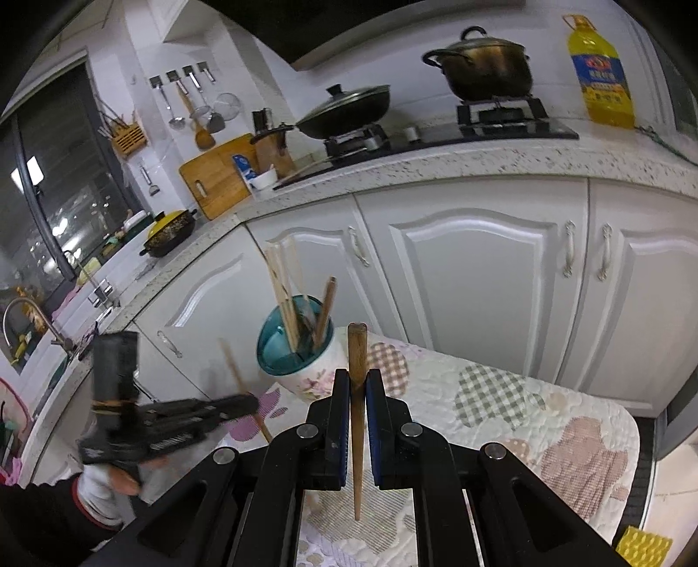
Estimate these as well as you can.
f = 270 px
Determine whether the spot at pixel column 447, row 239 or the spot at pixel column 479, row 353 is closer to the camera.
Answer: It looks like the spot at pixel column 447, row 239 is nearer.
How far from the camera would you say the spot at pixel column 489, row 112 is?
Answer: The camera is 44.9cm from the spot at pixel column 489, row 112.
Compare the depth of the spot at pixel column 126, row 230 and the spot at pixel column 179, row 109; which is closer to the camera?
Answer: It looks like the spot at pixel column 179, row 109 is nearer.
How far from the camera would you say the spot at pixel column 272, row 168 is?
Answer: Depth: 91.3cm.
